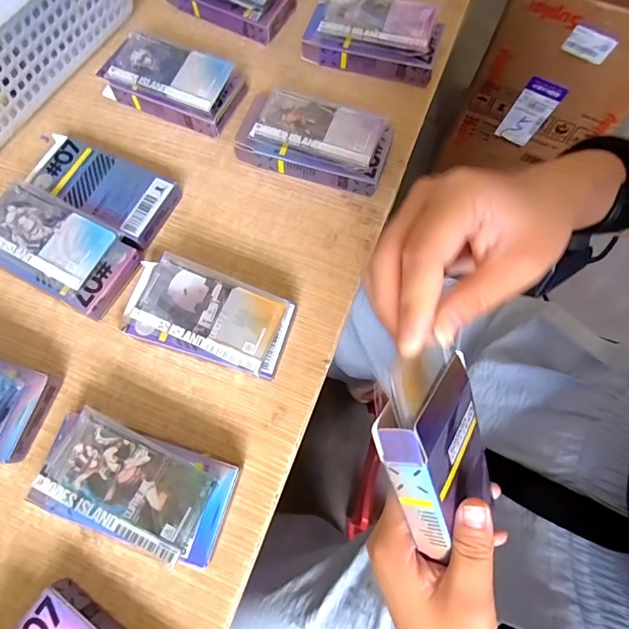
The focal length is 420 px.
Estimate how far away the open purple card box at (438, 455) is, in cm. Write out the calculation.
Opposite edges: (397, 393), (439, 562)
Actual size ≈ 8.6 cm
Size in pixels = √((439 − 397)² + (562 − 393)²) = 174 px
Distance = focal length × actual size / size in pixels = 420 × 8.6 / 174 = 20.8 cm
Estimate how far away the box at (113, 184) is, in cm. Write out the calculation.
Opposite edges: (47, 149), (167, 220)
Actual size ≈ 11.7 cm
Size in pixels = √((167 − 47)² + (220 − 149)²) = 139 px
Distance = focal length × actual size / size in pixels = 420 × 11.7 / 139 = 35.4 cm
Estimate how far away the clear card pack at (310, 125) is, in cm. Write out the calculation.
Opposite edges: (260, 110), (377, 147)
Actual size ≈ 10.3 cm
Size in pixels = √((377 − 260)² + (147 − 110)²) = 123 px
Distance = focal length × actual size / size in pixels = 420 × 10.3 / 123 = 35.2 cm
